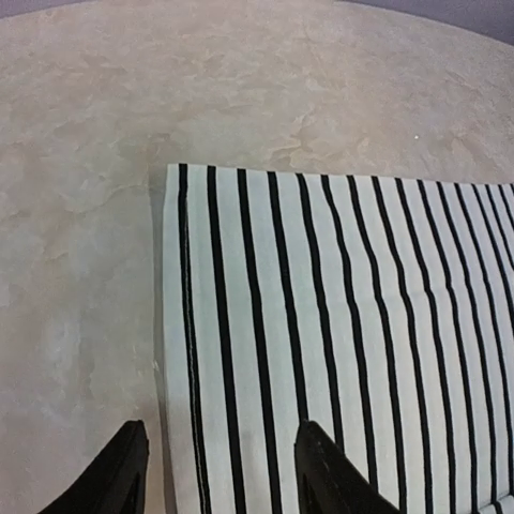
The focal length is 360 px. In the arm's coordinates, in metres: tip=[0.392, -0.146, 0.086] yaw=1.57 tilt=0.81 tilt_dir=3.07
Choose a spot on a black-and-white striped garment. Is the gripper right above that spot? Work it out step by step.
Black-and-white striped garment: at (380, 310)
Where the gripper would land: (208, 417)
Offset right in the image ≈ 0.101 m
Offset up in the image ≈ 0.056 m
Image right, in the arm's axes = (cos(yaw), sin(yaw)) = (cos(1.57), sin(1.57)) = (0.001, 1.000)
Image up, in the arm's axes = (-sin(yaw), cos(yaw)) = (-1.000, 0.001)
Move = offset right × image right + offset up × image up = 0.101 × (0.001, 1.000) + 0.056 × (-1.000, 0.001) = (-0.056, 0.101) m
New position = tip + move = (0.392, -0.146) + (-0.056, 0.101) = (0.336, -0.045) m
Length of the move = √((-0.056)² + 0.101²) = 0.115 m
Lined up (within 0.02 m)? 0.115 ≥ 0.02, so no
